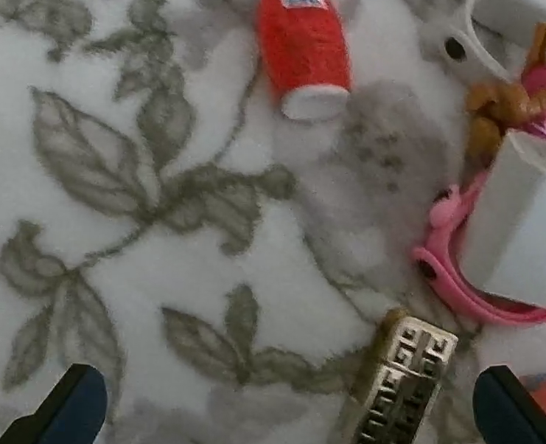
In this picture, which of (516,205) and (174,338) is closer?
(516,205)

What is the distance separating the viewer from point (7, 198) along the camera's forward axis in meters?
0.128

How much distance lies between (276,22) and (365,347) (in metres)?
0.104

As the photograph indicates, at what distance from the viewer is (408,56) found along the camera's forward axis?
0.155 m

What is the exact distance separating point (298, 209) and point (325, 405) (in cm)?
5.9

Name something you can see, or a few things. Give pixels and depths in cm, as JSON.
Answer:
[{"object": "gold patterned bar", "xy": [374, 440], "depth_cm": 11.1}]

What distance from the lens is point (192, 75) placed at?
144mm

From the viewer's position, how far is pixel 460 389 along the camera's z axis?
131 mm

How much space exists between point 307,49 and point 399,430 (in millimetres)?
113

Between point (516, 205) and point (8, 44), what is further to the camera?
point (8, 44)

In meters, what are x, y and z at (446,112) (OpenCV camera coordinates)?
(0.062, -0.040, 0.151)

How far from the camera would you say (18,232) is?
0.415 feet

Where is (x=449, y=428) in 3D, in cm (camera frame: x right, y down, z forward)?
(5.7, 6.6, 12.8)

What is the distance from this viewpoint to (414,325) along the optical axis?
120mm

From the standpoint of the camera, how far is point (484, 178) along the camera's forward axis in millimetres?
130

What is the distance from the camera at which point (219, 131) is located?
0.460ft

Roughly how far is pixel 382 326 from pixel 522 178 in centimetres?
5.9
